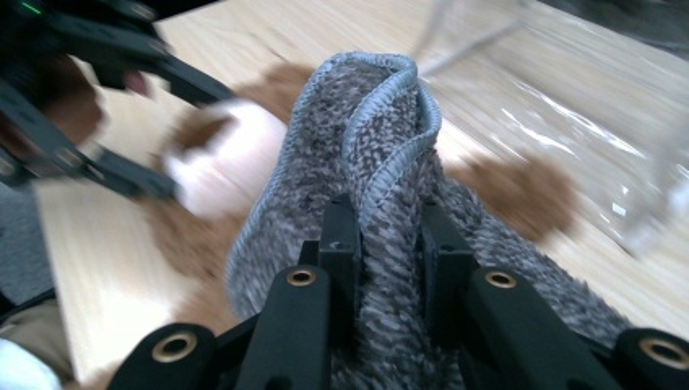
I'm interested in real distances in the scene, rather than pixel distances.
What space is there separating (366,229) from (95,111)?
0.208m

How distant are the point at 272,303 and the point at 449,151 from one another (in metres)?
0.270

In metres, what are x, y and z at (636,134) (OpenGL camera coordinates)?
(0.256, 0.053, -0.307)

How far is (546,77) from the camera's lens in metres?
0.361

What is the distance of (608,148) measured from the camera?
0.298 metres

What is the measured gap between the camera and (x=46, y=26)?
16.3 cm

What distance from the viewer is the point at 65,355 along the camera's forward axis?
0.287m

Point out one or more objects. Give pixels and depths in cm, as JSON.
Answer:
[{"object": "grey knitted garment", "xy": [358, 153], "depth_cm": 9.5}]

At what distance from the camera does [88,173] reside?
156mm

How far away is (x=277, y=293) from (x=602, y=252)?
26.1 centimetres

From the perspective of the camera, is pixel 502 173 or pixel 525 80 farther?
pixel 525 80

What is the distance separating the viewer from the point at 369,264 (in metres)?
0.081

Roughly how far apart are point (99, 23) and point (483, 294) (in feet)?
0.700

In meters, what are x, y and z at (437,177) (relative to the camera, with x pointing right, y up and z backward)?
(0.028, 0.005, -0.107)

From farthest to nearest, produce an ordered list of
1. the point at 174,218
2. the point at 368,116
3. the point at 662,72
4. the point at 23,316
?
the point at 662,72
the point at 23,316
the point at 174,218
the point at 368,116

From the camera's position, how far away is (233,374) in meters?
0.060

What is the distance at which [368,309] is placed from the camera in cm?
7.6

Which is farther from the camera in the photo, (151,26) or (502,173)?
(502,173)
